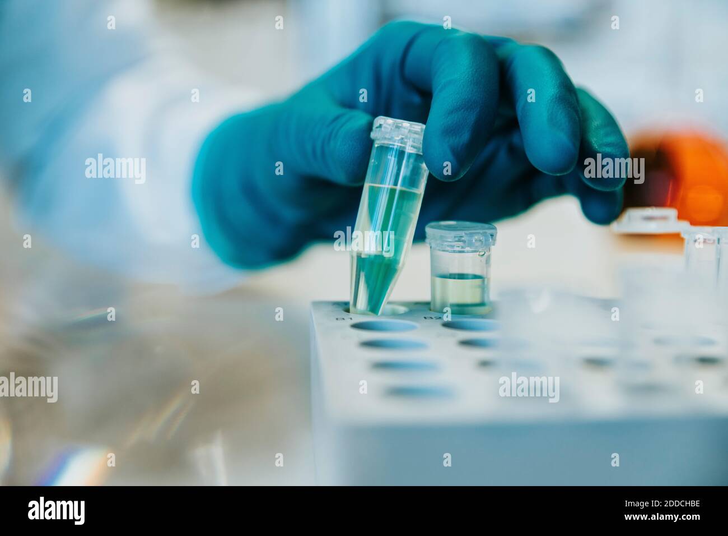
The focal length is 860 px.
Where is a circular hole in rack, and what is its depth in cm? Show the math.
Position in the image: (385, 325)
Opposite edges: (351, 325), (416, 326)
Size in the image = √((416 − 351)² + (326 − 325)²) = 65 px
Real size ≈ 1.2 cm
Depth = focal length × real size / size in the image = 860 × 1.2 / 65 = 15.9 cm
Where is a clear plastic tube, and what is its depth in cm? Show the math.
Position in the image: (386, 213)
Opposite edges: (367, 313), (405, 121)
Size in the image = √((405 − 367)² + (313 − 121)²) = 196 px
Real size ≈ 3.8 cm
Depth = focal length × real size / size in the image = 860 × 3.8 / 196 = 16.7 cm
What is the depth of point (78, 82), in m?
0.23
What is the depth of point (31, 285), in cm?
22.8
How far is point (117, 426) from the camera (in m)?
0.22
